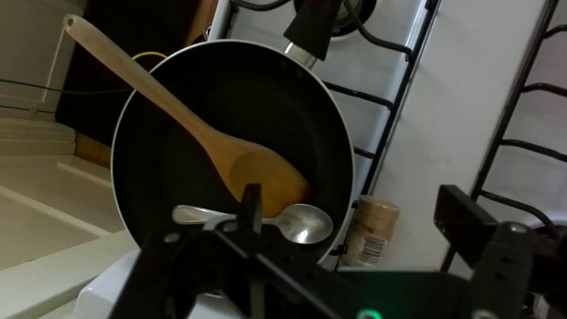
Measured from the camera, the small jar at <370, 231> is 34.2 centimeters away.
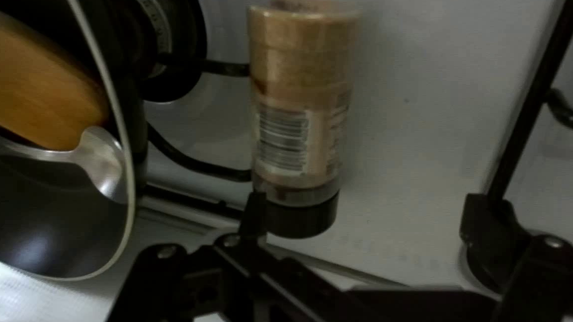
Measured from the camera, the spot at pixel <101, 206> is 23.6 centimeters away.
